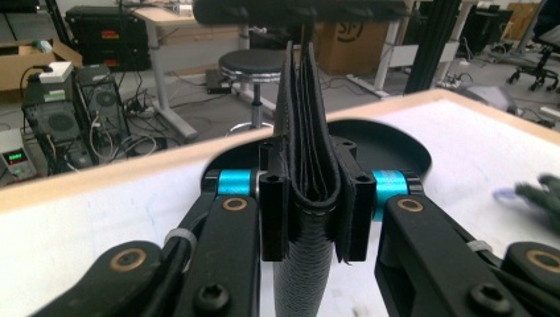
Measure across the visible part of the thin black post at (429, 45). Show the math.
Real span ~ 9.7 cm
Edges: (420, 42), (441, 50)
Span in the image = sqrt((441 - 420)**2 + (50 - 42)**2) = 22 px
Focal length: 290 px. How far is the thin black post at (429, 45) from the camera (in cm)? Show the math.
Depth = focal length * real span / span in the image = 290 * 9.7 / 22 = 127.9 cm
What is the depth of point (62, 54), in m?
1.899
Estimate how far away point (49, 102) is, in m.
1.117
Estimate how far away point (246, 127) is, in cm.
169.4
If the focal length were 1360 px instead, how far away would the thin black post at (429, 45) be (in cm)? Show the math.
Depth = focal length * real span / span in the image = 1360 * 9.7 / 22 = 599.6 cm
